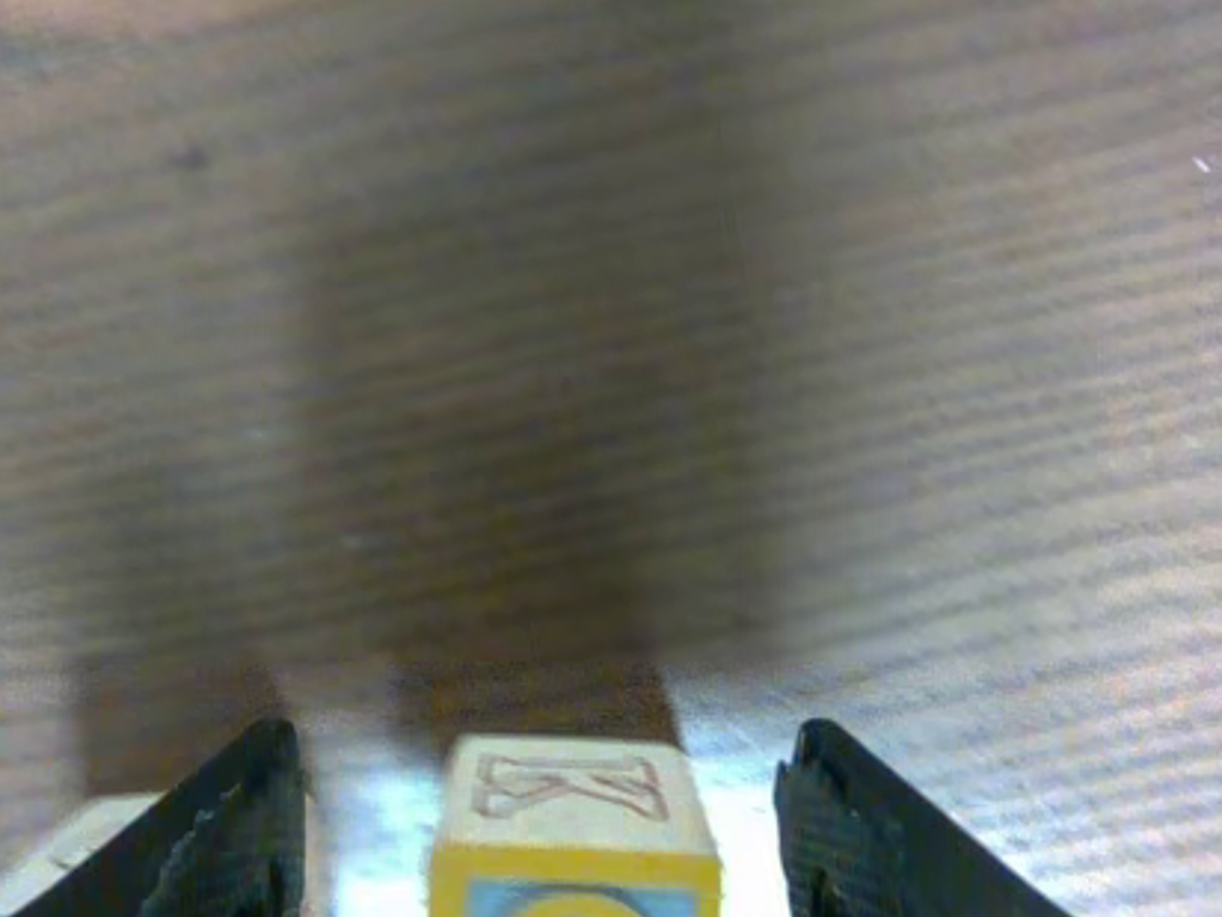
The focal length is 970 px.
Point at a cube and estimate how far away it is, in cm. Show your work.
Location: (576, 856)
Opposite edges: (434, 853), (716, 853)
Apparent size = 716 - 434 = 282 px
True size ≈ 2.6 cm
Depth = focal length × true size / apparent size = 970 × 2.6 / 282 = 8.9 cm
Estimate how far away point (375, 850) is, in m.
0.124
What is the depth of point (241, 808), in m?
0.081
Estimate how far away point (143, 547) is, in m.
0.122
